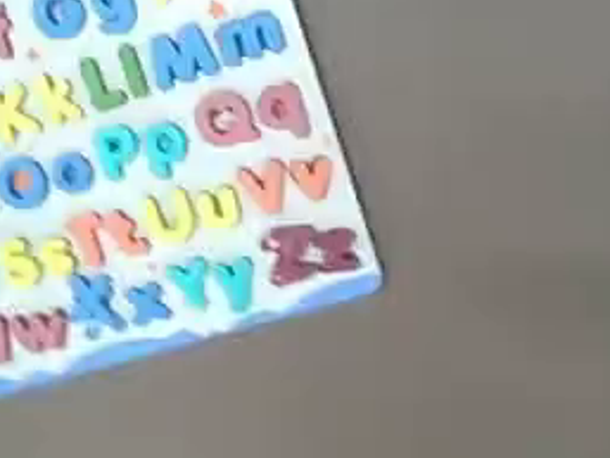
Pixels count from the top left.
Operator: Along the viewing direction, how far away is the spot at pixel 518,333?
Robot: 56.4 centimetres
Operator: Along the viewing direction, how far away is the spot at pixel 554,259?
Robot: 55.1 centimetres
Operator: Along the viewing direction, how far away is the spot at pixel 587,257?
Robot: 54.8 centimetres
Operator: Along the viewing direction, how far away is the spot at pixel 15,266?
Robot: 59.6 centimetres
